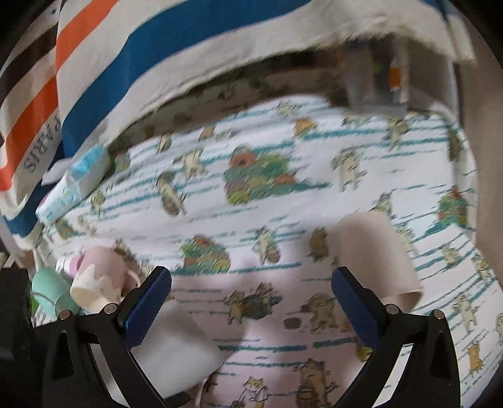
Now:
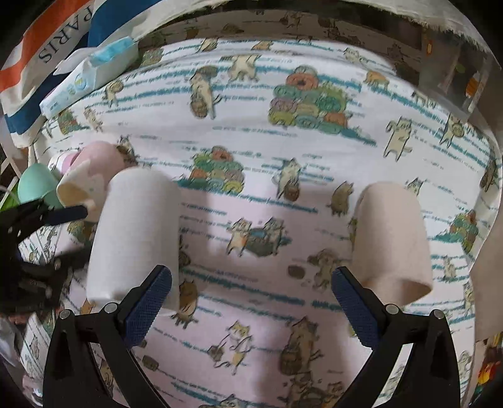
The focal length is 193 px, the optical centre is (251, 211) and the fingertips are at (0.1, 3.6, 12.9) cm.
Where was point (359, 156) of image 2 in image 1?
[319, 201]
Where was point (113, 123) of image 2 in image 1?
[105, 229]
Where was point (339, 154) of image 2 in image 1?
[301, 208]
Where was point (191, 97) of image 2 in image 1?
[161, 200]
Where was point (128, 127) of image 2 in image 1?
[118, 232]
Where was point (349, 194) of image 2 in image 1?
[324, 237]
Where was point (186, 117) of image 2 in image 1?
[164, 217]
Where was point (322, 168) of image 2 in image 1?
[291, 225]
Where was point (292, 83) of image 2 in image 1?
[235, 166]
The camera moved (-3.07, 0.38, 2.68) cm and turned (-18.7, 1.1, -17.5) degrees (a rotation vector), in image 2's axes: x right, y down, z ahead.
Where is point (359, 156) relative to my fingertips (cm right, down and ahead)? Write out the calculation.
Match in image 1: (319, 201)
Lens distortion: too large to triangulate
Depth ≈ 17.5 cm
Right of the camera ≈ 11.4 cm
Down from the camera ≈ -5.8 cm
From the fingertips = (right, down, depth) - fingertips = (11.4, -5.8, 17.5) - (0.1, 3.6, 12.9) = (11.3, -9.4, 4.6) cm
Would closing now pinch that exact spot? no
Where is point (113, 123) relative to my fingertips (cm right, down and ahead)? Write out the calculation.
Match in image 1: (105, 229)
Lens distortion: too large to triangulate
Depth ≈ 19.8 cm
Right of the camera ≈ -19.5 cm
Down from the camera ≈ -12.5 cm
From the fingertips = (right, down, depth) - fingertips = (-19.5, -12.5, 19.8) - (0.1, 3.6, 12.9) = (-19.6, -16.1, 6.9) cm
Would closing now pinch that exact spot? no
